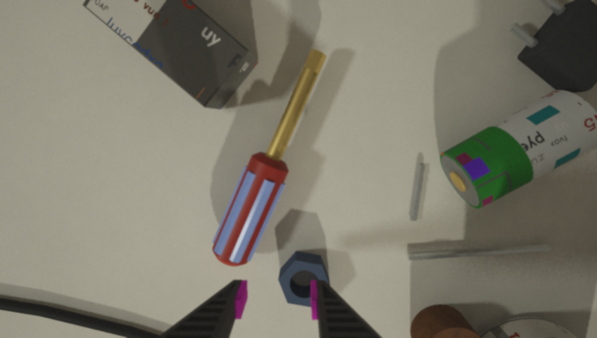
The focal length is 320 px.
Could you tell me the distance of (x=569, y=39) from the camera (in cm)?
15.1

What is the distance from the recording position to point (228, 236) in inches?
6.59

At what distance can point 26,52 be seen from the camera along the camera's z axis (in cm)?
17.7

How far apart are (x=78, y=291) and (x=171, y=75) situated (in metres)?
0.15

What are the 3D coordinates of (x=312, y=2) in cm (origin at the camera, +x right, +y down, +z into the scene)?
(0.8, -8.7, 17.0)

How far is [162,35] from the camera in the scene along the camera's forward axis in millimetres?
144

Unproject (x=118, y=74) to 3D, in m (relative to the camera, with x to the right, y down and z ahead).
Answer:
(-0.099, -0.052, 0.177)

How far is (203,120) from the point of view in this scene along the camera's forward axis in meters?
0.18

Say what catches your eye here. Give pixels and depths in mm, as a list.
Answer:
- battery (521,147): 147 mm
- nut (296,265): 177 mm
- box (181,45): 145 mm
- screwdriver (262,179): 162 mm
- plug (563,46): 152 mm

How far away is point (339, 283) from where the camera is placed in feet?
0.63

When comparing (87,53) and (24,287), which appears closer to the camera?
(87,53)

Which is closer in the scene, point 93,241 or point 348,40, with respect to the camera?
point 348,40

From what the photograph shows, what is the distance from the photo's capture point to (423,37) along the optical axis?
0.17 m

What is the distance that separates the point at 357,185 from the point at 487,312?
0.11m

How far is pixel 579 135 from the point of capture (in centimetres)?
14.4

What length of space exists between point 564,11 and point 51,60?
266 mm

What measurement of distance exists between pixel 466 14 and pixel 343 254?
0.479 feet
